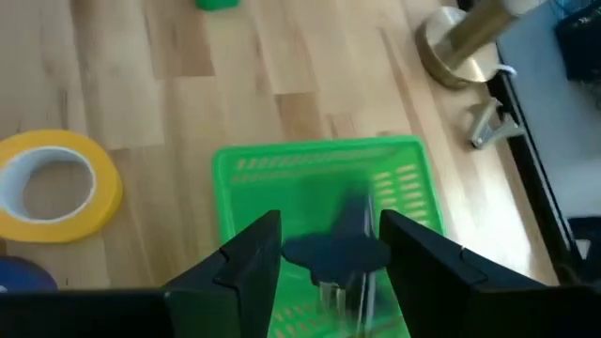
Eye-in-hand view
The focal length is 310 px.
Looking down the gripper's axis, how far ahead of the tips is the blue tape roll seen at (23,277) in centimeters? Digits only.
2.8
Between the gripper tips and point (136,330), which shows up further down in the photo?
Point (136,330)
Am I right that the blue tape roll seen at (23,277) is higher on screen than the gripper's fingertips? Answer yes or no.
No
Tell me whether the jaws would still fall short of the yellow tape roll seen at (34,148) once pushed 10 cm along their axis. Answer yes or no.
No
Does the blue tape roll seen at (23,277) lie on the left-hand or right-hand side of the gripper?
left
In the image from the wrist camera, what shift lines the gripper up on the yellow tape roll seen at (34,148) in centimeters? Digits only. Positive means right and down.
-15.8, -0.9
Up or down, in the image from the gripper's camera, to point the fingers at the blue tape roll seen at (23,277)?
down
